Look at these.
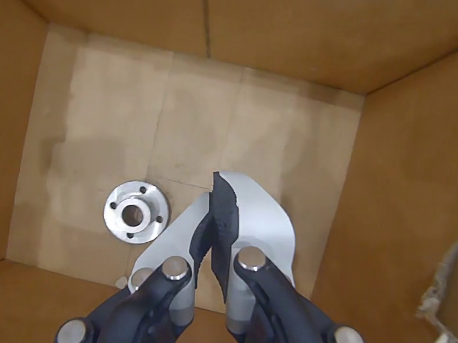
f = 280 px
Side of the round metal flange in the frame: left.
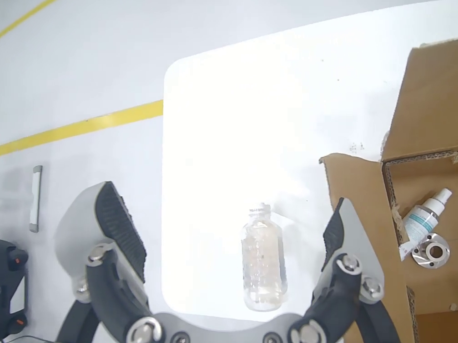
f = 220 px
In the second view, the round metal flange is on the right.
